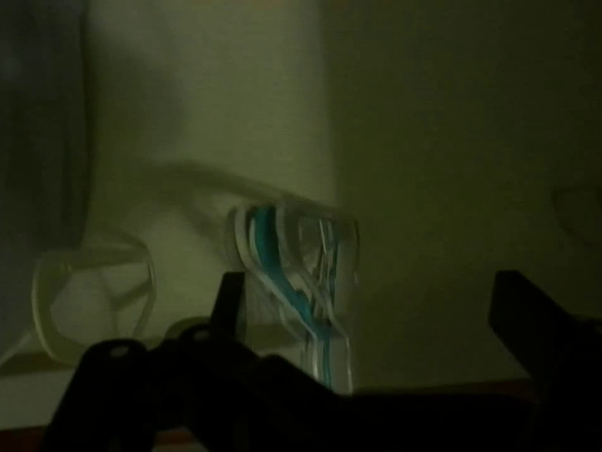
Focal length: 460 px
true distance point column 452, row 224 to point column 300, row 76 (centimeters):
32.2
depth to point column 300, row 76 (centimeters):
71.0
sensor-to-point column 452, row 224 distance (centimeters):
70.0
